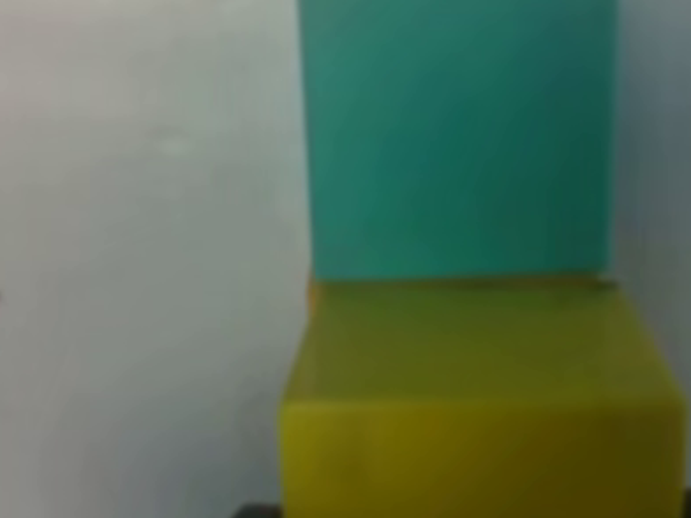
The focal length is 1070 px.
i need the depth for the point at (342, 60) 15.5 cm.
I want to know how far the point at (230, 249) is from the camera. 18.3 cm.
Give the 3D distance separating the point at (457, 136) and the point at (422, 148). 0.5 cm.
Straight-line distance, the point at (342, 60) to the point at (7, 485)? 9.6 cm.
